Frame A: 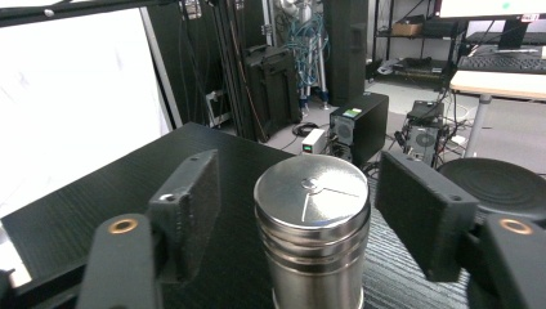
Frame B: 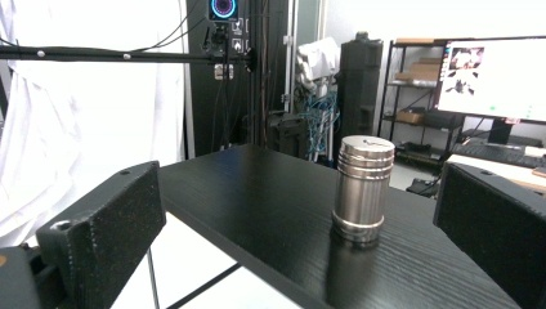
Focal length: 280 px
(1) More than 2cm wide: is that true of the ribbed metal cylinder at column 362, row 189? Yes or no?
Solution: Yes
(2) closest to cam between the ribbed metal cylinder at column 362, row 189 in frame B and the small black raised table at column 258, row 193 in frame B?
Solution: Depth-wise, of the ribbed metal cylinder at column 362, row 189 in frame B and the small black raised table at column 258, row 193 in frame B, the nearer is the ribbed metal cylinder.
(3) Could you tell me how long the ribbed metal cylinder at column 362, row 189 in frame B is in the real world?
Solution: At full length, the ribbed metal cylinder at column 362, row 189 in frame B measures close to 8.7cm.
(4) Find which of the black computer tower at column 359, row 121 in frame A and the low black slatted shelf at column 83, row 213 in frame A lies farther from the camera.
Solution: Of the black computer tower at column 359, row 121 in frame A and the low black slatted shelf at column 83, row 213 in frame A, the one farther from the camera is the black computer tower.
